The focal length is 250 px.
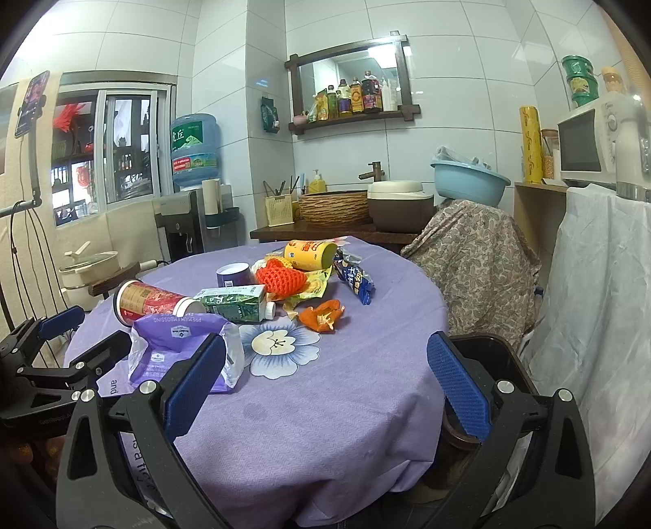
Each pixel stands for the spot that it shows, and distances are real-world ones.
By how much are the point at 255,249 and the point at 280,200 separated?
559 mm

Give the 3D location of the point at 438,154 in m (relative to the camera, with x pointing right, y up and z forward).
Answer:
(0.456, 0.445, 0.877)

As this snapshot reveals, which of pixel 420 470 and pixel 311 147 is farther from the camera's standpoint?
pixel 311 147

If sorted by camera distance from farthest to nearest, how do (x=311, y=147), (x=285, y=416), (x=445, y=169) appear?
(x=311, y=147) > (x=445, y=169) > (x=285, y=416)

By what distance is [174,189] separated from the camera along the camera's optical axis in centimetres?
123.8

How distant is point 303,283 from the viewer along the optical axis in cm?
40.6

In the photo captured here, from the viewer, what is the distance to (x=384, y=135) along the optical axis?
117.9 centimetres

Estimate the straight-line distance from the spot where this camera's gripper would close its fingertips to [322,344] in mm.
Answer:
188

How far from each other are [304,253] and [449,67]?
1259 millimetres

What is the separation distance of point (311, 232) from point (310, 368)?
80.2cm

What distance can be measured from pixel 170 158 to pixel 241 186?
20.73 inches

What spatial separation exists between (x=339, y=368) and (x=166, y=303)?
25.3cm

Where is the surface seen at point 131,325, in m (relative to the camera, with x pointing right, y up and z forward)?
(-0.327, -0.103, 0.317)

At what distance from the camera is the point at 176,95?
107.7 centimetres

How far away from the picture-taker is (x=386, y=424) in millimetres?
183

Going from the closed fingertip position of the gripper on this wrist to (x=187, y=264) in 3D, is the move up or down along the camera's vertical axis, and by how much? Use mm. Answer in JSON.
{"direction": "up", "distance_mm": 36}

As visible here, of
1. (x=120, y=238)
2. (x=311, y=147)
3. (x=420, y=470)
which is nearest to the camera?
(x=420, y=470)

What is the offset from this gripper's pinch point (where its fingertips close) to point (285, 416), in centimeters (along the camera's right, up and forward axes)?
(-3.8, -10.3, 6.8)

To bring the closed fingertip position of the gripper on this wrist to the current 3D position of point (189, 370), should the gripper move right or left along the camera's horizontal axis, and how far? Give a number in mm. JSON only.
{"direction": "left", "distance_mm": 51}

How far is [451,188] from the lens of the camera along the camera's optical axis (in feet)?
2.695

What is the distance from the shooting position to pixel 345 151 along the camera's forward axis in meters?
1.301

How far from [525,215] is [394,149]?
0.768 meters

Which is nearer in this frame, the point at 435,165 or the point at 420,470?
the point at 420,470

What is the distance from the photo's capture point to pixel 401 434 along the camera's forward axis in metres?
0.198

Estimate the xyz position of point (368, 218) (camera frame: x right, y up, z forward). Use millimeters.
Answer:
(179, 197, 1060)

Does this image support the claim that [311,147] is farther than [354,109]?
Yes

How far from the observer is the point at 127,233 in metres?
1.002
